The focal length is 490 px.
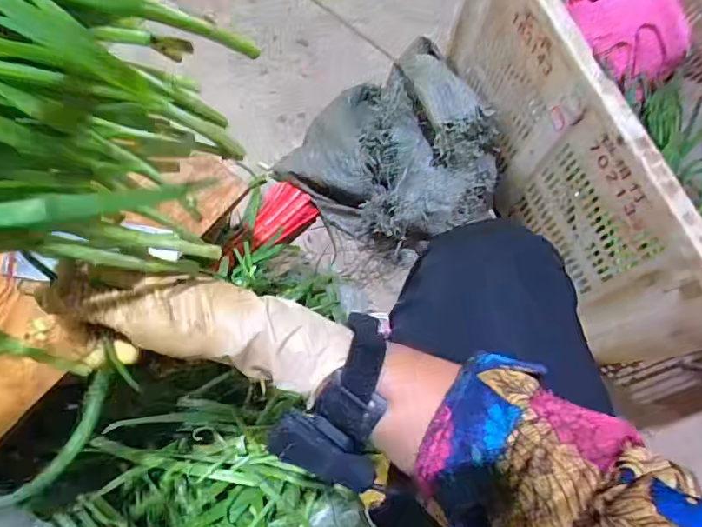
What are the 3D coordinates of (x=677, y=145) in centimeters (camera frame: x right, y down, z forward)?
(49.5, -18.0, 79.7)

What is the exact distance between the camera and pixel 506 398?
10.56 inches

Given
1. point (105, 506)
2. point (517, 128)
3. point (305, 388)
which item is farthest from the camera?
point (517, 128)

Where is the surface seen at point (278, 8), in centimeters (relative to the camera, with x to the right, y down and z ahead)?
(-15.9, -55.0, 105.5)

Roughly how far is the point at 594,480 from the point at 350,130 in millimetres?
731

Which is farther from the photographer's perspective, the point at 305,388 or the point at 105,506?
the point at 105,506

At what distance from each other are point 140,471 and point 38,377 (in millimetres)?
161

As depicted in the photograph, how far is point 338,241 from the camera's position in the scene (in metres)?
0.88

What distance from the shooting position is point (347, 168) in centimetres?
84.1

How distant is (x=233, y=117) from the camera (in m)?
0.95

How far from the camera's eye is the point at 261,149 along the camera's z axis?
942 mm

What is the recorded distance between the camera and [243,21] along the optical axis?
1046 millimetres

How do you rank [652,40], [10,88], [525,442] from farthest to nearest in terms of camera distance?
[652,40] > [525,442] > [10,88]

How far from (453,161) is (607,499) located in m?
0.61

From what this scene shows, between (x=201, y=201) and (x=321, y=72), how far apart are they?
0.52 m

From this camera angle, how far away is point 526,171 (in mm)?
785

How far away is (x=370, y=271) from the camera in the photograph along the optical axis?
85.9cm

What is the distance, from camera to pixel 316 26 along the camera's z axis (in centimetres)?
106.4

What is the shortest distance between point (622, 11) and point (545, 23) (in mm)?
351

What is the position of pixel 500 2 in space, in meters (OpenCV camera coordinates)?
(0.206, -0.365, 0.708)

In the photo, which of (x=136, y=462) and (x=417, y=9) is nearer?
(x=136, y=462)

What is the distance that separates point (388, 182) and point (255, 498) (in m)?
0.51

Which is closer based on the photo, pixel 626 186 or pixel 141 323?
pixel 141 323
